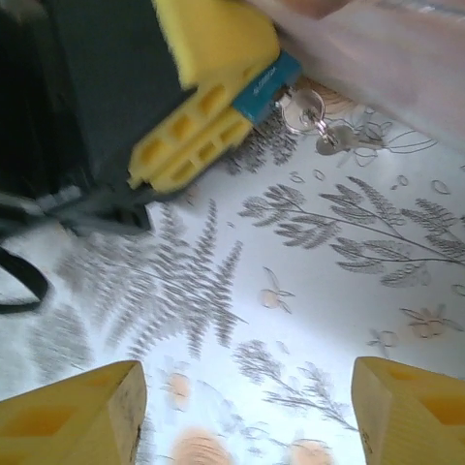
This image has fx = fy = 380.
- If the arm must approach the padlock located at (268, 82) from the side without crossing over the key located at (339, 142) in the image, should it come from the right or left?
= left
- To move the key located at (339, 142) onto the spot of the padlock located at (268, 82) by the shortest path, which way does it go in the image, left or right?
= left
